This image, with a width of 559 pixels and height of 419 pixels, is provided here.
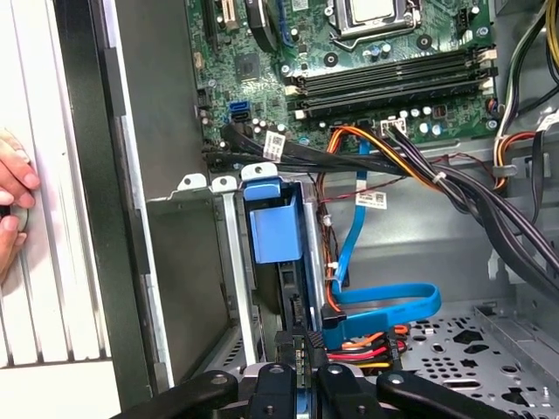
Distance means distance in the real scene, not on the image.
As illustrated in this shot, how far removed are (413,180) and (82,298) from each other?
0.359 metres

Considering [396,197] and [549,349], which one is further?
[396,197]

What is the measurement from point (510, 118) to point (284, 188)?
8.09 inches

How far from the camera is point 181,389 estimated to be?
0.102 m

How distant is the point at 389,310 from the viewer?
172mm

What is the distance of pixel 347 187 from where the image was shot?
311mm

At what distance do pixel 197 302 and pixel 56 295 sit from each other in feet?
0.734

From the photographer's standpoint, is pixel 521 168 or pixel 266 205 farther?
pixel 521 168

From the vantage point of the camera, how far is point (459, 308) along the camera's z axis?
304 millimetres

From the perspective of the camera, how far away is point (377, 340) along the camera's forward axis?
174 millimetres

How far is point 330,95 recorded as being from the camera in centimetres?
29.0

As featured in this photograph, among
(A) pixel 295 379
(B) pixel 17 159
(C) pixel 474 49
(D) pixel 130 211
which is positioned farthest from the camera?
(B) pixel 17 159

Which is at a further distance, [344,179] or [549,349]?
[344,179]

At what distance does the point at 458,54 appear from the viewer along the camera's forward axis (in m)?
0.269

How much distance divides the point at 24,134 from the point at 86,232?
12.6 cm

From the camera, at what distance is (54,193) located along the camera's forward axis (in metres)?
0.368

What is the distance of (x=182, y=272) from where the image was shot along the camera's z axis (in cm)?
23.5

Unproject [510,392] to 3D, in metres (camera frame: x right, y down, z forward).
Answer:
(0.130, 0.099, 0.191)

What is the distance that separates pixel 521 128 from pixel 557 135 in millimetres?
85

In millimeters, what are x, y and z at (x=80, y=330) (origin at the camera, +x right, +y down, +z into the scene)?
(-216, 127, 375)

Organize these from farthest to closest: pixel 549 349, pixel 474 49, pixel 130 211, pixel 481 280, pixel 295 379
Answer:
pixel 481 280
pixel 474 49
pixel 549 349
pixel 130 211
pixel 295 379

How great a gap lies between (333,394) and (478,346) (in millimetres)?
198

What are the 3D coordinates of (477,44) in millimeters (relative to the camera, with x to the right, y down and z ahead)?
(156, -134, 268)
